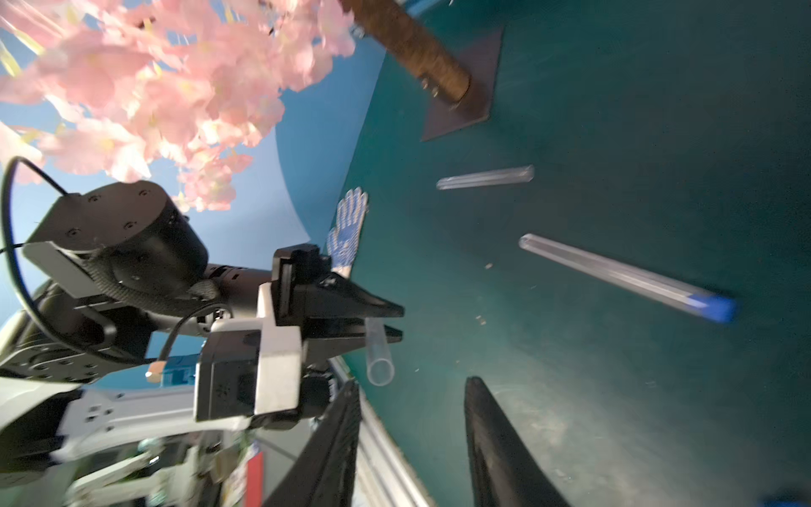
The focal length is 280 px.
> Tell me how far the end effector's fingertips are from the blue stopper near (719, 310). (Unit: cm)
23.7 centimetres
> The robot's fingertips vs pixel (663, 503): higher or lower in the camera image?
higher
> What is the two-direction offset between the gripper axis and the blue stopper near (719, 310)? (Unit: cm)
21.4 centimetres to the right, 4.2 centimetres down
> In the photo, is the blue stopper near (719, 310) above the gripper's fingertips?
yes
